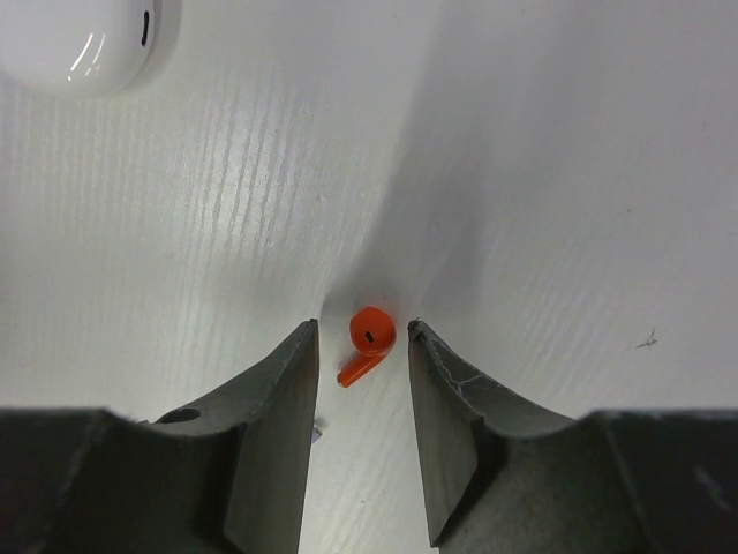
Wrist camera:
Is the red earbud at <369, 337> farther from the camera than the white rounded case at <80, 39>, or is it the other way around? red earbud
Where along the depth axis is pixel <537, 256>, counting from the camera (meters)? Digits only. 0.145
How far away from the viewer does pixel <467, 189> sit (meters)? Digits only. 0.139
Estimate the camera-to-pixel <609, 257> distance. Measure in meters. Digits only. 0.143
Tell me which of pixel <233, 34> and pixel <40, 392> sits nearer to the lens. pixel <233, 34>
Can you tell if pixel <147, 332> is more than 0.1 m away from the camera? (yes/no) yes
